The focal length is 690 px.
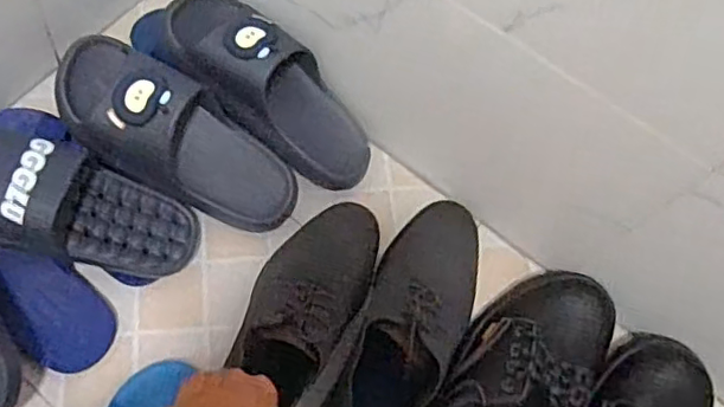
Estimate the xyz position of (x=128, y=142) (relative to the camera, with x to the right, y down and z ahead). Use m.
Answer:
(-0.231, -0.060, 0.656)

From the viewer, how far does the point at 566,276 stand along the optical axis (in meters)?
0.762

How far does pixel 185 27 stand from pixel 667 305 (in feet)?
1.863

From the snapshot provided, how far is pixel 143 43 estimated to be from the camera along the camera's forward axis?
2.766ft

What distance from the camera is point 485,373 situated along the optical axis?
665 millimetres

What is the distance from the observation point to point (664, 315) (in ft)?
2.499

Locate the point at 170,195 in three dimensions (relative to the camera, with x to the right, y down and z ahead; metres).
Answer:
(-0.205, -0.009, 0.717)

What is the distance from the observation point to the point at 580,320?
0.699m

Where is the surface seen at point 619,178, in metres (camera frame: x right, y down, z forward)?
(0.245, -0.029, 0.719)

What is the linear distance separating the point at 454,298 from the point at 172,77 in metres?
0.371

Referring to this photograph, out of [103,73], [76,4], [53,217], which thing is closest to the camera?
[53,217]

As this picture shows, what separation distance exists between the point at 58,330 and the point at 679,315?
0.618 m

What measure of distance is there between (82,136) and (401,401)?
400 mm

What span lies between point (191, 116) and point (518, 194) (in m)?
0.360

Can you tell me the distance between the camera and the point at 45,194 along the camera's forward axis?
600mm

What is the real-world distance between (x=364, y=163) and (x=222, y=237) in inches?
7.13

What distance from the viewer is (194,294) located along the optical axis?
28.94 inches

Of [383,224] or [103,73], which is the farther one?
[383,224]

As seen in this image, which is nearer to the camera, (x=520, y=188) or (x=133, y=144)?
(x=133, y=144)

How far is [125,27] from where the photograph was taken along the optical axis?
0.854m

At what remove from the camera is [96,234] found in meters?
0.680

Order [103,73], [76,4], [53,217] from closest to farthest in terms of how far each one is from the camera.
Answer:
[53,217] → [103,73] → [76,4]

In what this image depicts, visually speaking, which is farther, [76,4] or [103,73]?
[76,4]
